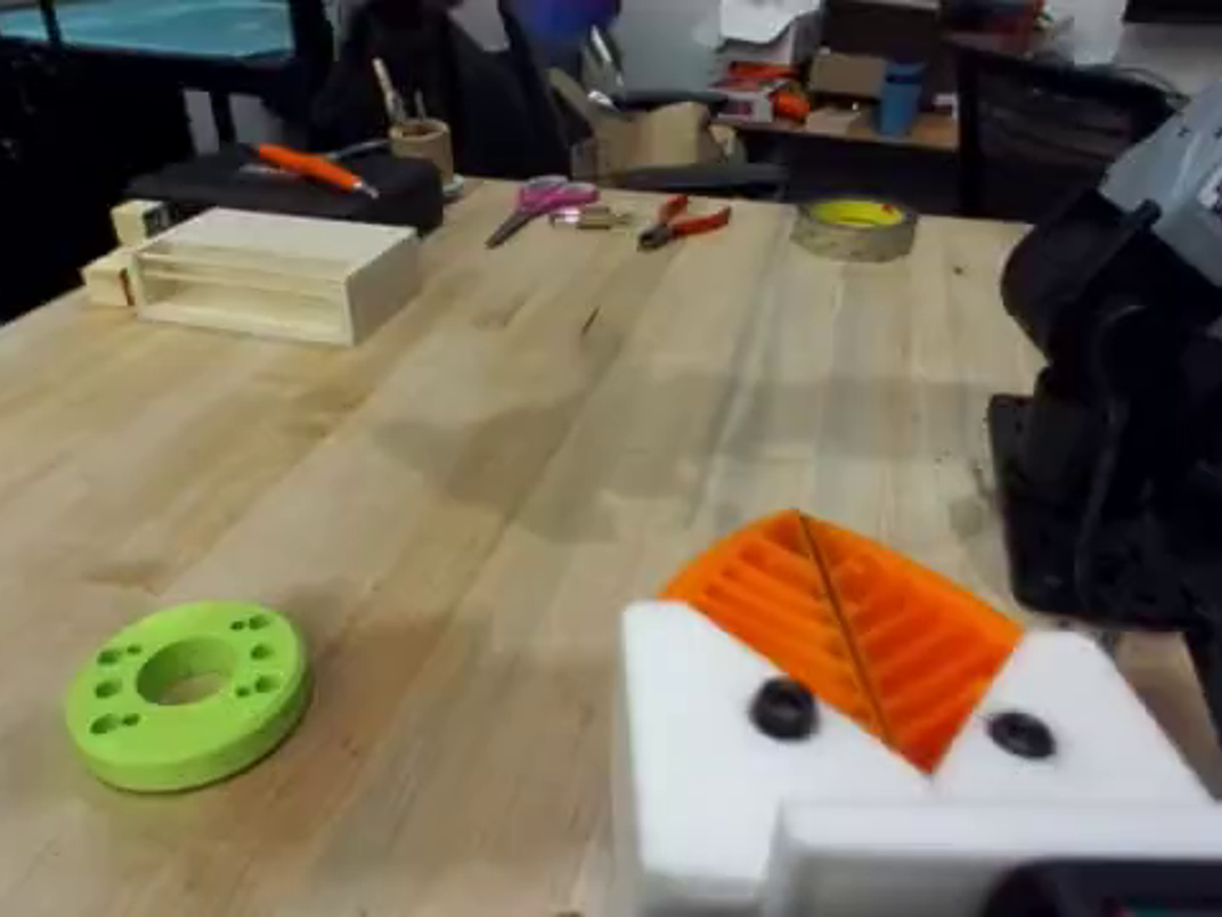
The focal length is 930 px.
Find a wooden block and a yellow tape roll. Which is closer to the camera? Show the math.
Wooden block: at (271, 276), depth ≈ 66.3 cm
Yellow tape roll: at (849, 227), depth ≈ 79.7 cm
Comparison: 66.3 < 79.7
Closer: wooden block
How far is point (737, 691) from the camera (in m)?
0.12
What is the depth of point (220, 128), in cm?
236.6
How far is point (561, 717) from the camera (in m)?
0.37
